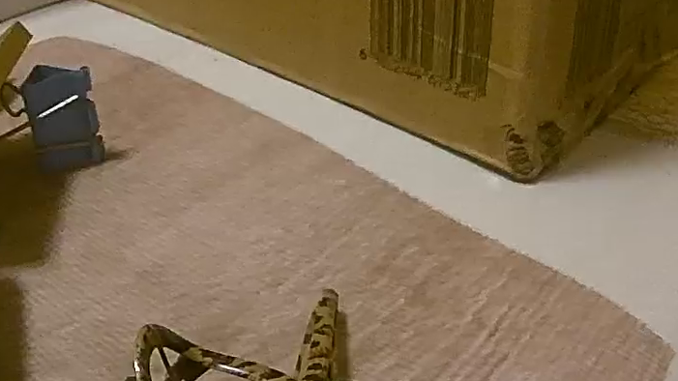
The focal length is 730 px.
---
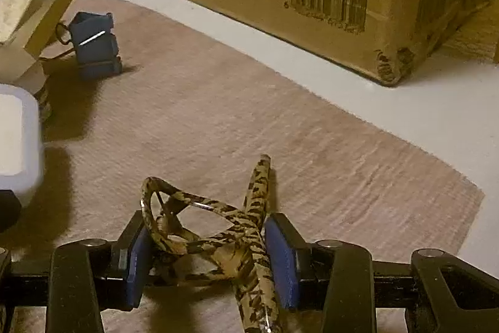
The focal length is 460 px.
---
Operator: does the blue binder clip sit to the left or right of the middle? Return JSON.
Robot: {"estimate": "left"}
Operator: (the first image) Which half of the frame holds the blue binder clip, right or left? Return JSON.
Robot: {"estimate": "left"}
